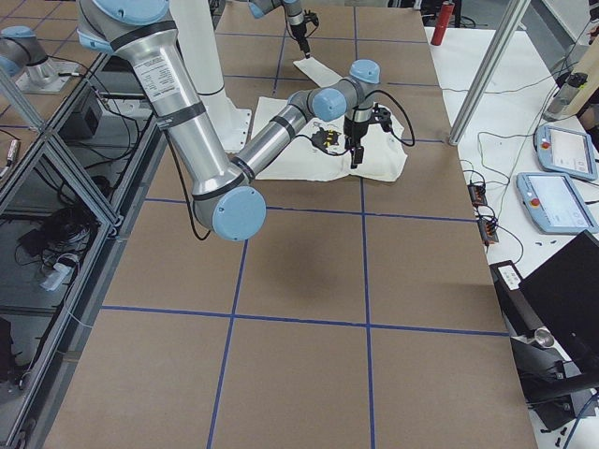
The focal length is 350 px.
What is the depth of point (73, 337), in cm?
181.0
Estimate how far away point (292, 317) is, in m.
1.02
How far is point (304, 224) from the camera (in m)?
1.21
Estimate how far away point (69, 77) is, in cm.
172.6
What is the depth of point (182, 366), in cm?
94.0
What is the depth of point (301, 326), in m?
1.00
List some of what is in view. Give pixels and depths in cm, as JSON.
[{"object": "aluminium frame post", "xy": [514, 15], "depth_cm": 101.9}, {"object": "white power strip", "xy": [53, 282], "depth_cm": 184.3}, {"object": "red cylinder bottle", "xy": [445, 13], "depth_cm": 194.4}, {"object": "orange black connector box", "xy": [478, 195], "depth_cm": 137.7}, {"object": "clear water bottle", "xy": [565, 94], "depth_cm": 162.8}]
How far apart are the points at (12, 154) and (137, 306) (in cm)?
93.8
